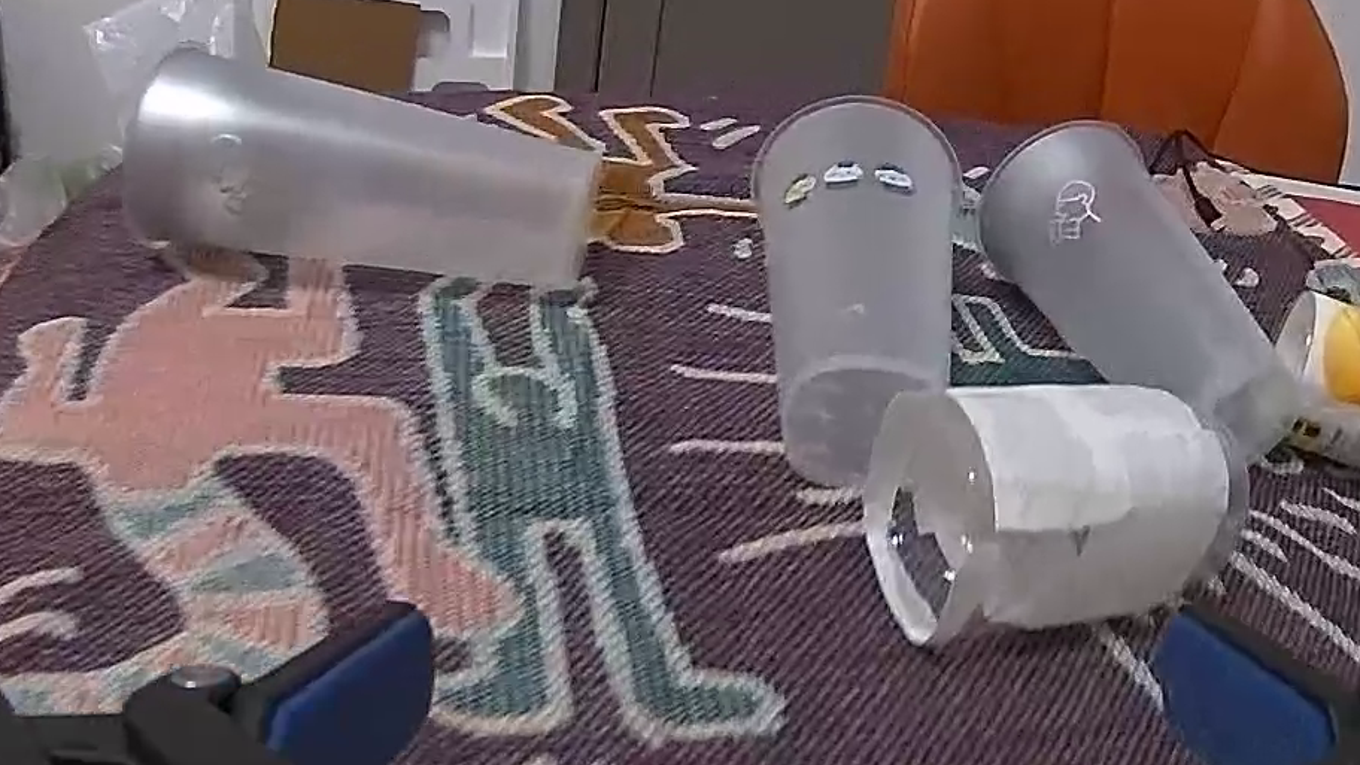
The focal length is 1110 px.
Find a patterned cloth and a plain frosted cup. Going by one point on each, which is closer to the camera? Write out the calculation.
Patterned cloth: pixel (146, 471), depth ≈ 29.5 cm
Plain frosted cup: pixel (852, 182), depth ≈ 39.5 cm
Compare the depths: 29.5 < 39.5
Closer to the camera: patterned cloth
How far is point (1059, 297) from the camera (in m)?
0.437
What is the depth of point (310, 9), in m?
1.551
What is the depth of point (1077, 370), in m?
0.441
